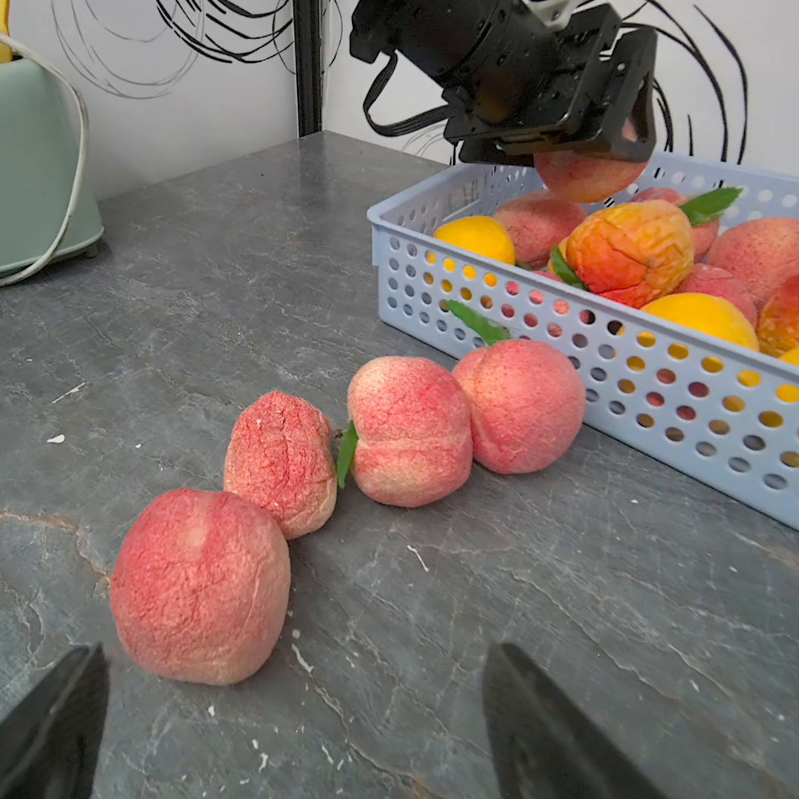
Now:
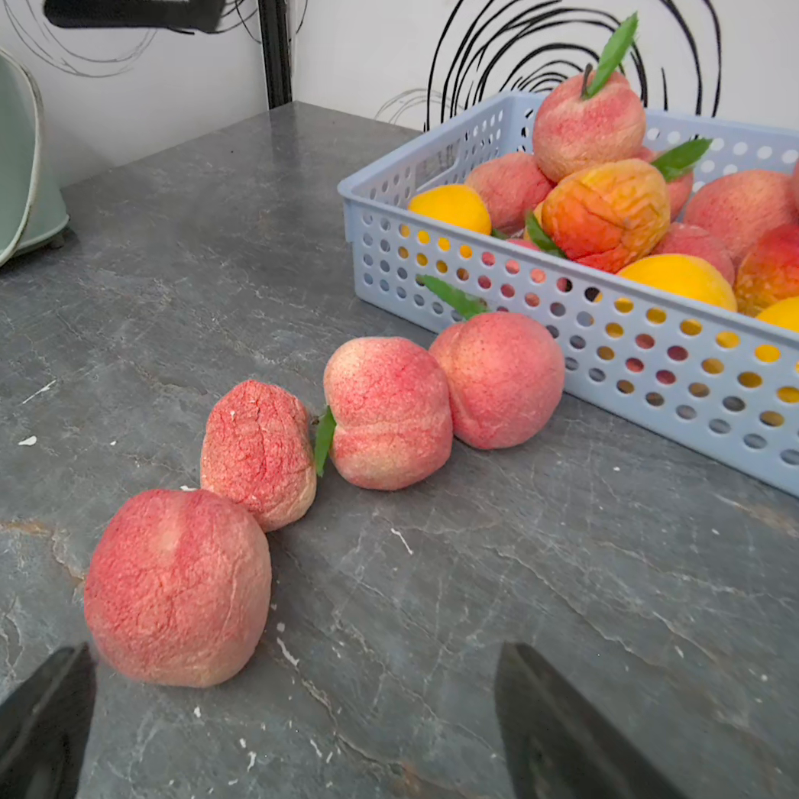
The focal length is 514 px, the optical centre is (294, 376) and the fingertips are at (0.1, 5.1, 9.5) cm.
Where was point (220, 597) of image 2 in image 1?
[243, 595]
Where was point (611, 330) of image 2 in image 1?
[632, 363]
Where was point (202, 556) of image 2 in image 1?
[227, 554]
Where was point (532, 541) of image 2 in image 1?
[547, 567]
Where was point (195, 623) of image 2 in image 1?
[218, 618]
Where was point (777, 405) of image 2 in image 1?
[797, 445]
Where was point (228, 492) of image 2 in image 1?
[251, 497]
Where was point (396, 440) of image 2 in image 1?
[417, 457]
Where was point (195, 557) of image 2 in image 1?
[220, 554]
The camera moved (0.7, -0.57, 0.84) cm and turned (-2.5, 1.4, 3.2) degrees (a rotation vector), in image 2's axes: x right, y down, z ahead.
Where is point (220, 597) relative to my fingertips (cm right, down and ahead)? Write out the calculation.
Same point in image 1: (243, 595)
Lens distortion: small
Without the rotation = (243, 595) rotated by (2.5, -1.4, -3.2) degrees = (243, 572)
Shift in y = 572 - 597 = -25 px
Pixels from centre = 572 - 376 = 196 px
Depth = (focal length * move down - pixels from centre * move ahead) / shift = (514 * (-0.57) - 196 * 0.84) / (-25) = (-292.98 - 164.64) / (-25) = -457.62 / (-25) = 18.3 cm
Right of the camera: about -2.6 cm
Down from the camera: about 7.3 cm
From the fingertips = (right, down, depth) - fingertips = (-2.6, 7.3, 18.3) - (0.1, 5.1, 9.5) = (-2.7, 2.2, 8.8) cm
Would the fingertips close on that exact spot? no
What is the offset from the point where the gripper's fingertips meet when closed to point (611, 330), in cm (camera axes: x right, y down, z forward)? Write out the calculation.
Same point in image 1: (632, 363)
Lens distortion: small
Without the rotation = (632, 363) rotated by (2.5, -1.4, -3.2) degrees = (613, 323)
Shift in y = 323 - 330 = -7 px, too small to triangulate
Depth: about 27.3 cm
Right of the camera: about 16.9 cm
Down from the camera: about -2.3 cm
From the fingertips = (right, down, depth) - fingertips = (16.9, -2.3, 27.3) - (0.1, 5.1, 9.5) = (16.8, -7.4, 17.8) cm
Would the fingertips close on that exact spot? no
